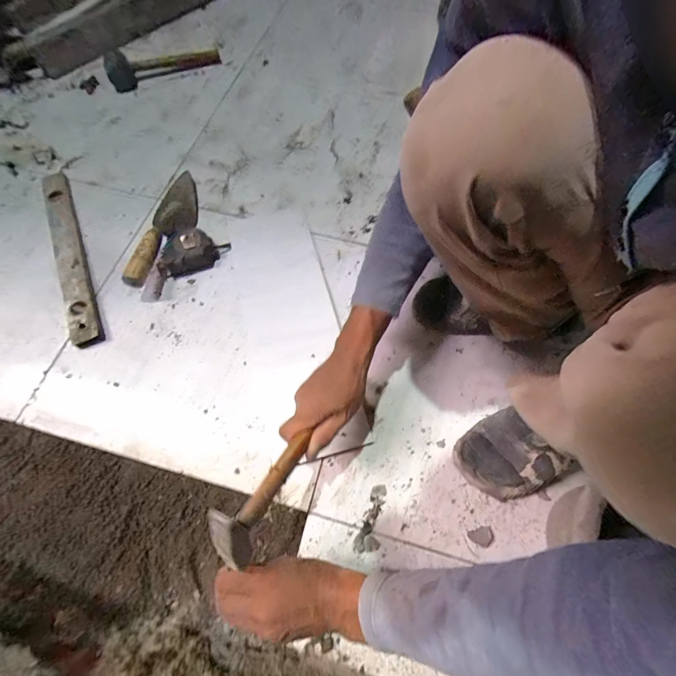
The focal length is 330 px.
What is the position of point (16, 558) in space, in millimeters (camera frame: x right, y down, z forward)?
(-456, 312, 467)

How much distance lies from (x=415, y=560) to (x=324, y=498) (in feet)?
0.501

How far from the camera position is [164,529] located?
1.598 ft

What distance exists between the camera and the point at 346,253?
676mm

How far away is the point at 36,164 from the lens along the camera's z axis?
2.593ft

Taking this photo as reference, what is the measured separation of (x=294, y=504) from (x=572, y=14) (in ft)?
1.855

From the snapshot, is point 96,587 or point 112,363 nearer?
point 96,587

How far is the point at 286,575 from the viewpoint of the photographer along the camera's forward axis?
1.163 ft

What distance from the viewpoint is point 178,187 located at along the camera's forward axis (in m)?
0.733

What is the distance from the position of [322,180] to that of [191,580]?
77.7 centimetres

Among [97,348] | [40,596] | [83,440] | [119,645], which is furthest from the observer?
[97,348]

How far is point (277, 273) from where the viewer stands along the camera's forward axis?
65.8 cm

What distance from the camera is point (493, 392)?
0.567 meters

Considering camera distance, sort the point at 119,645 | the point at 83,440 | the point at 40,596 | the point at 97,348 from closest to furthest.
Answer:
the point at 119,645
the point at 40,596
the point at 83,440
the point at 97,348

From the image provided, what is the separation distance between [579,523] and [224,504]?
1.486 feet

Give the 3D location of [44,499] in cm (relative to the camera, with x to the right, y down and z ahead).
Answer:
(-44.7, 24.6, 50.1)

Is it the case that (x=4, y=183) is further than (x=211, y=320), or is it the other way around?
(x=4, y=183)

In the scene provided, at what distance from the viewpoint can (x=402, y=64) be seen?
1.011 metres

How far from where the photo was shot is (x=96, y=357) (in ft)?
1.910

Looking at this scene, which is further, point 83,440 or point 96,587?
point 83,440

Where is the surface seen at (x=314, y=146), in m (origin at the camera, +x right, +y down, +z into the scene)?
(-0.057, -0.469, 0.806)

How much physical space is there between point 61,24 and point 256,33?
1.762ft

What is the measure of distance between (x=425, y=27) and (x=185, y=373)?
1314mm
